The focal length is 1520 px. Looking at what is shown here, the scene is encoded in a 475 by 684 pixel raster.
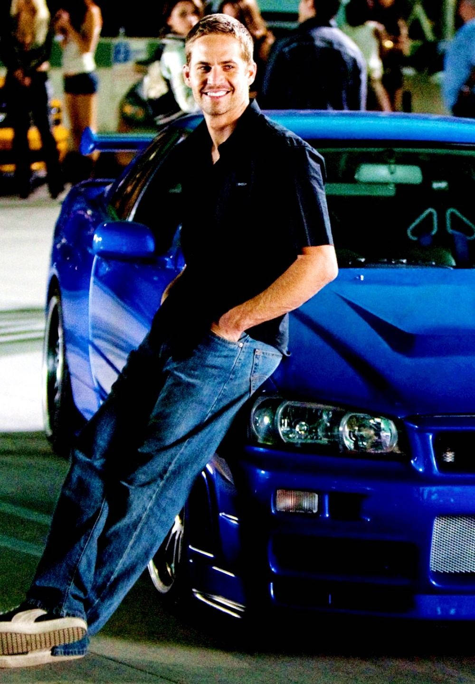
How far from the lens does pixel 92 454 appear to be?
3969mm

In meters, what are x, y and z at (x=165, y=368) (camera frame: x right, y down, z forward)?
(-0.19, 0.07, 3.96)

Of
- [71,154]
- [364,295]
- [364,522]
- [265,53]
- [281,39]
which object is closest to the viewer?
[364,522]

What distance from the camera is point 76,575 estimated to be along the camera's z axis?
3.90 m

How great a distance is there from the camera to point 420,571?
3.92 meters

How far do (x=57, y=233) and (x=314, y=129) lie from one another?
178 centimetres

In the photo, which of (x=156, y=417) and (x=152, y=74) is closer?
(x=156, y=417)

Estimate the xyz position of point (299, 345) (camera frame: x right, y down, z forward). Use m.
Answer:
(0.17, 0.01, 4.18)

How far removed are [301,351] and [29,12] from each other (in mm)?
10196

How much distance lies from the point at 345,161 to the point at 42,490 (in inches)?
67.6

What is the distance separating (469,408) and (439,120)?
2.04 m

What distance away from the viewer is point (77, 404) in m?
6.11

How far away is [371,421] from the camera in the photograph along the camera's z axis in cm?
393

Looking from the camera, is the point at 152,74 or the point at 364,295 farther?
the point at 152,74

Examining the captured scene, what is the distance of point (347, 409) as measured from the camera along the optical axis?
394 cm

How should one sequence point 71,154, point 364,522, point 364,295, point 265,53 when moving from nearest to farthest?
point 364,522 < point 364,295 < point 265,53 < point 71,154

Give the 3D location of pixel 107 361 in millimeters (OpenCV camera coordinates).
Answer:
(-454, 69, 5301)

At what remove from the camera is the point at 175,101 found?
11930 mm

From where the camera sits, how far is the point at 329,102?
905 centimetres

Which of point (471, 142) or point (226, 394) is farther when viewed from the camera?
point (471, 142)

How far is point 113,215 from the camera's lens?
611 cm

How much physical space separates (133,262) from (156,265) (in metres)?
0.13

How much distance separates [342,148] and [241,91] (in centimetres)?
139
